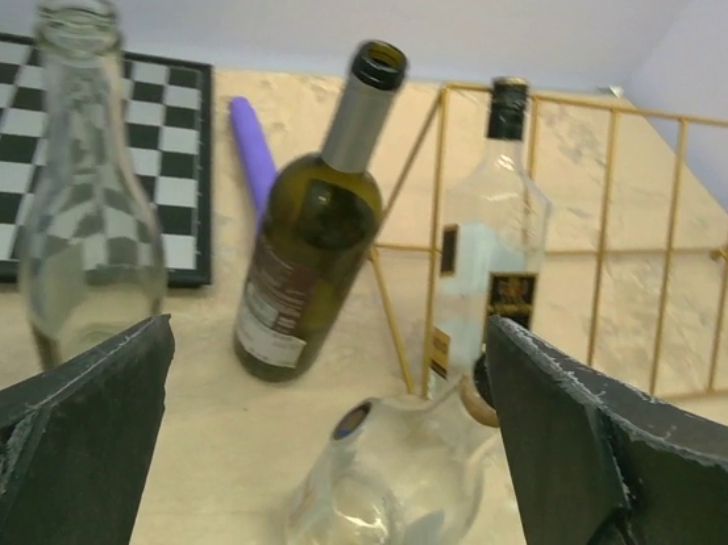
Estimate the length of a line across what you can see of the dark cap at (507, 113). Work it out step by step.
Physical span ≈ 4.5 cm
Edges: (504, 138), (512, 78)
Span in the image = √((512 - 504)² + (138 - 78)²) = 61 px
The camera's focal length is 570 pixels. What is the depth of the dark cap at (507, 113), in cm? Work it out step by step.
Depth = focal length × physical span / span in the image = 570 × 4.5 / 61 = 42.0 cm
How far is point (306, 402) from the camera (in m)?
0.459
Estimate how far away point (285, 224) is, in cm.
33.4
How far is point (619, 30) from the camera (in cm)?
90.4
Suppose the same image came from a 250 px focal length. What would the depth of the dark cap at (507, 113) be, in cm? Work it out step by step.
Depth = focal length × physical span / span in the image = 250 × 4.5 / 61 = 18.4 cm
